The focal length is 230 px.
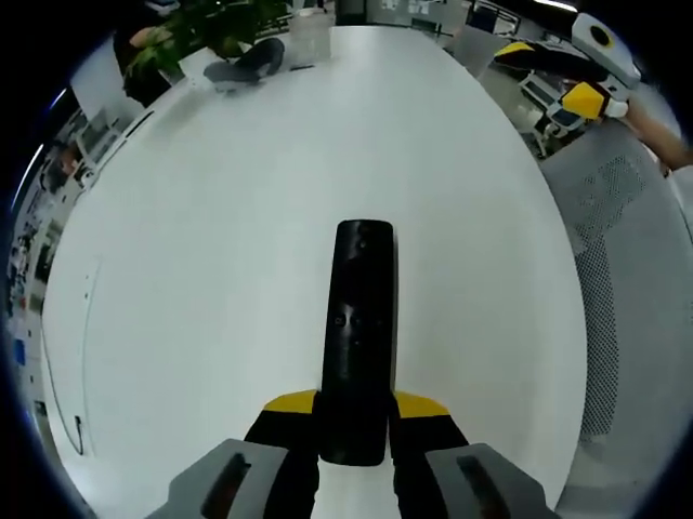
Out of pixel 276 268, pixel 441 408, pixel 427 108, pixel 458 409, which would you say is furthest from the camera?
pixel 427 108

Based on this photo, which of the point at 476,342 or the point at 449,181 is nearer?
the point at 476,342

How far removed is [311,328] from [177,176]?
254 millimetres

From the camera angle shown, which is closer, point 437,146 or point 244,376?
point 244,376

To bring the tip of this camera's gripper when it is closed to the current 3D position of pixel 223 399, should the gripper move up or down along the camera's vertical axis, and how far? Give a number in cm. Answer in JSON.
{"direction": "down", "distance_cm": 3.1}

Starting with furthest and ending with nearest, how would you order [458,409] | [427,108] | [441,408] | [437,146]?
1. [427,108]
2. [437,146]
3. [458,409]
4. [441,408]

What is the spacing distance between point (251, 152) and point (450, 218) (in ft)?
0.678

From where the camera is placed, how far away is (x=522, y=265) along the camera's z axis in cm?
15.3

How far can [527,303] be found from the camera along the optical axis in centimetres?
14.3

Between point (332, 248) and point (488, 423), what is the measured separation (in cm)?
16.5

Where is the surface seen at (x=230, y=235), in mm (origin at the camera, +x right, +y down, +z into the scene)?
(-104, -36, 161)

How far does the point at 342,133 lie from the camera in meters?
0.201

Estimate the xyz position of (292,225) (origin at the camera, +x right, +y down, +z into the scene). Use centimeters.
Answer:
(-4.9, -4.1, 16.3)

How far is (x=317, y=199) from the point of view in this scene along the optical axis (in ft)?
0.560

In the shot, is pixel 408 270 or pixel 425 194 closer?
pixel 408 270

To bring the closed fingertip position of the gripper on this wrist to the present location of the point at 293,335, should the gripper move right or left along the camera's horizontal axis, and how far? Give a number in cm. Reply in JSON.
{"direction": "left", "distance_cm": 3.8}

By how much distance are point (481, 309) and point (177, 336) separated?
0.747 feet

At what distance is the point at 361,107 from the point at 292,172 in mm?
137

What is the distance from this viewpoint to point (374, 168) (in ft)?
0.599

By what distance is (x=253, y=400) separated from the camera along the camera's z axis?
0.398ft

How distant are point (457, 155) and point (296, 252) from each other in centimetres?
18.5

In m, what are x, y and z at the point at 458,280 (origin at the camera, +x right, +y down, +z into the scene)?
(0.069, 0.000, 0.149)

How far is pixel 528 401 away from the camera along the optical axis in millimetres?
117

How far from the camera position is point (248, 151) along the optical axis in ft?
0.644

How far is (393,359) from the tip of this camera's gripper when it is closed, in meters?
0.024

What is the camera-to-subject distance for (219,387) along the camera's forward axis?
4.84 inches

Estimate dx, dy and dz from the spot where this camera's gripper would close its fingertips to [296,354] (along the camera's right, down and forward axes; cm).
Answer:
(-3.6, -0.5, 0.8)
